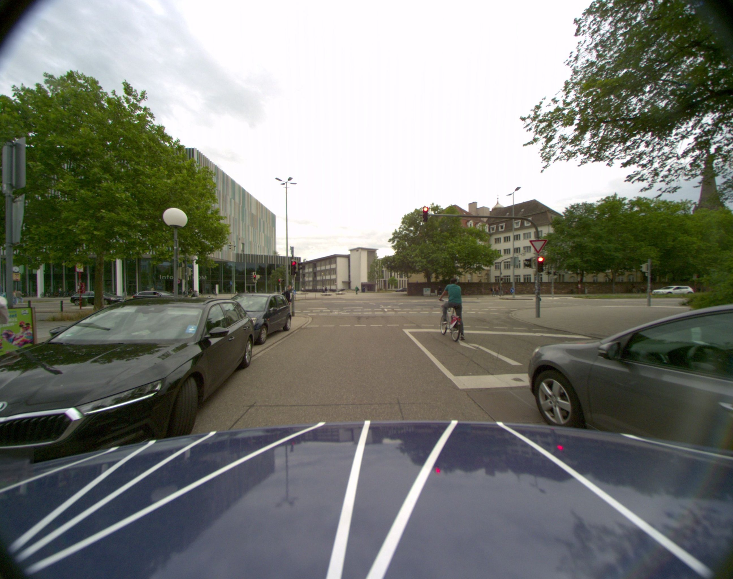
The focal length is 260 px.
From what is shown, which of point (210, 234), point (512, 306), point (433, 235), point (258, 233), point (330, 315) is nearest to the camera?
point (210, 234)

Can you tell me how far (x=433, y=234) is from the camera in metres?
44.1

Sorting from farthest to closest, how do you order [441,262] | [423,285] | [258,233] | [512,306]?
[258,233]
[423,285]
[441,262]
[512,306]

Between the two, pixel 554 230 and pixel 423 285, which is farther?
pixel 554 230

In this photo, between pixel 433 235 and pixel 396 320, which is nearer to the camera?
pixel 396 320

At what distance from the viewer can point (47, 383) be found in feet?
7.37

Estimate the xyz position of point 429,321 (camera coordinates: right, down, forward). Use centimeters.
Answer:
(303, 145, 1277)

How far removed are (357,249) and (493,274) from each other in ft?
123

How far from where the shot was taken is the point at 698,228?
155 feet

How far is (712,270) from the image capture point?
11.7 metres

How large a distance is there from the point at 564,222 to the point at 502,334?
53767 millimetres

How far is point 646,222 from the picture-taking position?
46293 mm

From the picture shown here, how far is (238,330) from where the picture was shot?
5.07 m

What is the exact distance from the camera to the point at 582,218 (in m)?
45.8

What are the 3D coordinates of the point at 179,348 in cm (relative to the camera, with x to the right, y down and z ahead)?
(-236, 71, 323)

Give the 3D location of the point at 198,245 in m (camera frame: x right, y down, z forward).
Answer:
(-9.08, -2.50, 13.79)

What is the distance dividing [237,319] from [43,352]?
2.50 meters

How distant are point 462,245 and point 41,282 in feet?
254

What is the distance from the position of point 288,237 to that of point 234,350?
1109 inches

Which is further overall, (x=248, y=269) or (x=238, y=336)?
(x=248, y=269)

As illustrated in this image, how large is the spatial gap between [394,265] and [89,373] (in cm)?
4741

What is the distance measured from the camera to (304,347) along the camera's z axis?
765cm

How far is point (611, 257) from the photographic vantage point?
139 feet
